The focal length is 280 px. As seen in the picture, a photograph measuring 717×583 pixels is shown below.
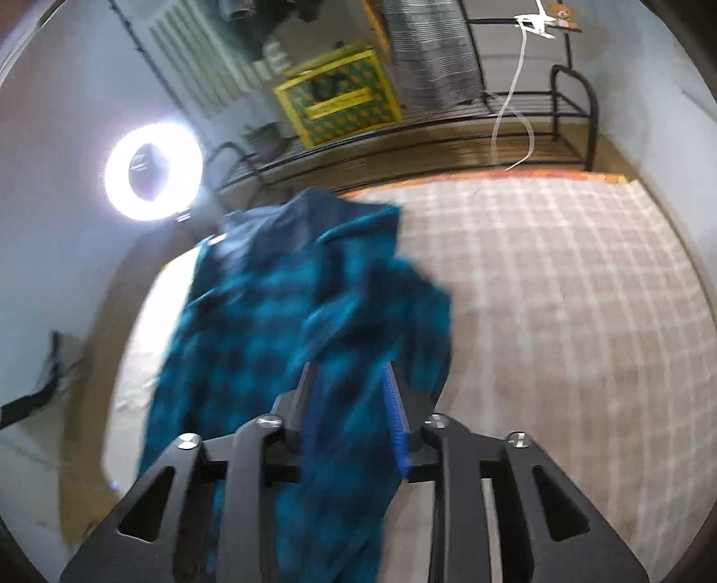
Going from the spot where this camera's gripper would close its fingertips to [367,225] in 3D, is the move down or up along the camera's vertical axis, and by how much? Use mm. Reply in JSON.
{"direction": "up", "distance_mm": 121}

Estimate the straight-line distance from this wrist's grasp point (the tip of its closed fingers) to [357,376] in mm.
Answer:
91

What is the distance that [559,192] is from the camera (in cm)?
26.5

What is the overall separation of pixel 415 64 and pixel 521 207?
485 millimetres

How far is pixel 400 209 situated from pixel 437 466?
1.034ft

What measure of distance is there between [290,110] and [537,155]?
0.90 metres

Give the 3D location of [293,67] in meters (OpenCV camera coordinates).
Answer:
(-0.205, -0.765, 0.666)

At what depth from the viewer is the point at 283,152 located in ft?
3.17

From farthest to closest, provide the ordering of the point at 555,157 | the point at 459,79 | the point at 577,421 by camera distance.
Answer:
the point at 555,157, the point at 459,79, the point at 577,421

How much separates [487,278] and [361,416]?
0.17 meters

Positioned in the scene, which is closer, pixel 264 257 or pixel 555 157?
pixel 264 257

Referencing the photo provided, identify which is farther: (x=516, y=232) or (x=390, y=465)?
(x=516, y=232)

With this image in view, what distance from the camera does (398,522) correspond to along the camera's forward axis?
14.8cm

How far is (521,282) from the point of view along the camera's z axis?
222 millimetres

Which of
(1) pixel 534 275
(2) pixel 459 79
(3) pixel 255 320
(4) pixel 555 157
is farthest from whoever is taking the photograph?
(4) pixel 555 157

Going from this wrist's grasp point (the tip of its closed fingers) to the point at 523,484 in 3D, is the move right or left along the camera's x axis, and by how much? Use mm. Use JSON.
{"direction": "right", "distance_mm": 40}

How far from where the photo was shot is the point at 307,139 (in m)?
0.83

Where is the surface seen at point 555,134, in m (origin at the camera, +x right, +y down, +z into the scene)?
(0.845, -0.688, 0.780)

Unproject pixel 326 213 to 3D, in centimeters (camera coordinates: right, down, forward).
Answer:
(-4.0, -11.3, 36.1)

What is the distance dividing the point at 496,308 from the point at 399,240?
5.32 inches

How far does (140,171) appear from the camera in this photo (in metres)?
0.52

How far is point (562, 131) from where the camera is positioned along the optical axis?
771 mm

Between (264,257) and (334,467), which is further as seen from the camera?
(264,257)

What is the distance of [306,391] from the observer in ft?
0.30

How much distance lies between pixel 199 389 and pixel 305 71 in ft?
2.85

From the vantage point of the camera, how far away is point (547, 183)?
0.28m

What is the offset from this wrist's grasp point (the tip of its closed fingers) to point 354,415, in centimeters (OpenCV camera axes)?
(-0.2, 5.6, 7.4)
